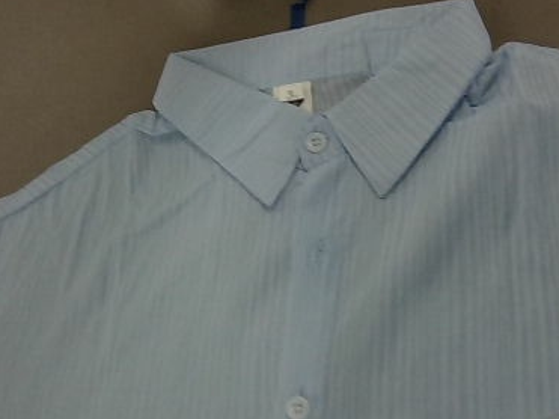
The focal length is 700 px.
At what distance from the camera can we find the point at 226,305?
39.8 centimetres

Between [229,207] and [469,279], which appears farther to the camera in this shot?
[229,207]

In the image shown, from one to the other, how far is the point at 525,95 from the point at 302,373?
0.614 ft

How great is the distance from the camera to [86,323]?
0.429 m

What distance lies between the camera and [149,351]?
0.406 metres

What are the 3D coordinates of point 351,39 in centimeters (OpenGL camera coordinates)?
(4.4, 10.4, -42.3)

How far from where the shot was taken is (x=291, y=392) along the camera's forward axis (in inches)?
14.28

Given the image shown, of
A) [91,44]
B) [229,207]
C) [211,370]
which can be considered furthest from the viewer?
[91,44]

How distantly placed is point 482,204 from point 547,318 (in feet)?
0.214

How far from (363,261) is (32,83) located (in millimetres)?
302

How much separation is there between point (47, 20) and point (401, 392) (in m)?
0.393

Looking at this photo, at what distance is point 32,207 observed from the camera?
1.573 feet

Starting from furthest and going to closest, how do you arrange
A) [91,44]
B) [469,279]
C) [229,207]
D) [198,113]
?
[91,44] > [198,113] > [229,207] > [469,279]

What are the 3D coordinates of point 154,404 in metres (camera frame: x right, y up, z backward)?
(-0.069, -0.108, -0.392)

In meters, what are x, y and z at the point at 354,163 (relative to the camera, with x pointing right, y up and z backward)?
(0.043, 0.026, -0.396)

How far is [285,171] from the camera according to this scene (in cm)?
41.1

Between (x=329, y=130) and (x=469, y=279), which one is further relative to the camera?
(x=329, y=130)

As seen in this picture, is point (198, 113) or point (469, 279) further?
point (198, 113)

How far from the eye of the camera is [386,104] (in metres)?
0.399

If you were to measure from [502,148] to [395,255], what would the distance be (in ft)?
0.260

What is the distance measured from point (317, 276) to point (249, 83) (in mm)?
139

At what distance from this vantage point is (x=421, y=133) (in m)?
0.383

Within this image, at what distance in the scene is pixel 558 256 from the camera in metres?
0.336
